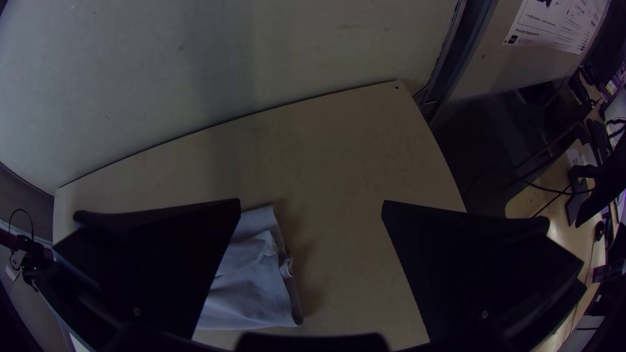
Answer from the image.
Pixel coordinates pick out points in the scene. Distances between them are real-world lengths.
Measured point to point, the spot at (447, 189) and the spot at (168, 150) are 54.9 centimetres apart.
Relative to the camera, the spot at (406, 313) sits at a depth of 28.3 centimetres.
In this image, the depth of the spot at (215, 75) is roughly 32.5 centimetres.
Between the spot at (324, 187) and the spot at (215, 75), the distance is 26.1 centimetres.
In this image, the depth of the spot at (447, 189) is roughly 34.1 centimetres.
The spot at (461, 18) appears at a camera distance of 28.8 centimetres.
